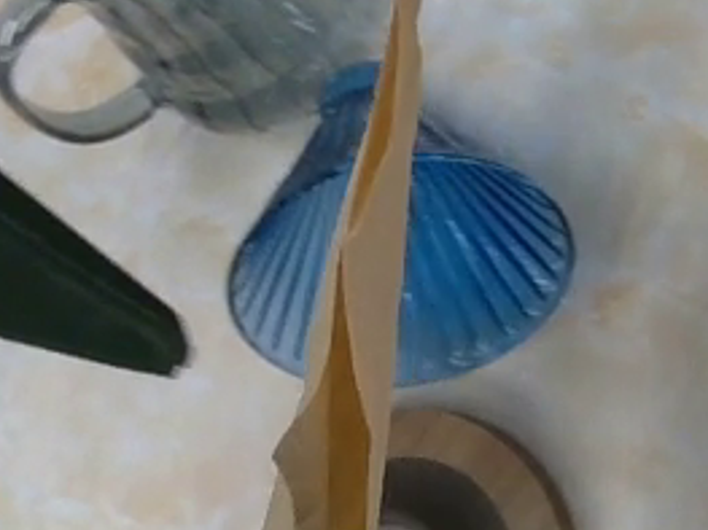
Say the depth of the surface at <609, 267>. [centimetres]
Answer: Maybe 31.1 cm.
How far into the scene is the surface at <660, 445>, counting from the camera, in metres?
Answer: Roughly 0.293 m.
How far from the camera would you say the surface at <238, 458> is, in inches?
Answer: Roughly 14.3 in.
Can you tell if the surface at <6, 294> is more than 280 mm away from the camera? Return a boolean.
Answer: False
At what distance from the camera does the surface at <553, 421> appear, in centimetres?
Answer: It's 31.0 cm away.
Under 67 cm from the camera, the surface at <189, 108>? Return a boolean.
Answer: True
